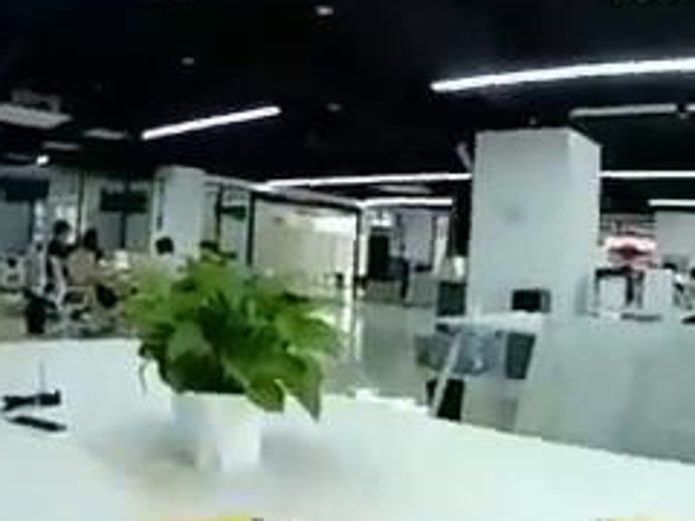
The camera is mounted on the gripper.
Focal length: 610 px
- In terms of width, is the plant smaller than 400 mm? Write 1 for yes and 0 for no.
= 1
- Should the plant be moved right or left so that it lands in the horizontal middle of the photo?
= right
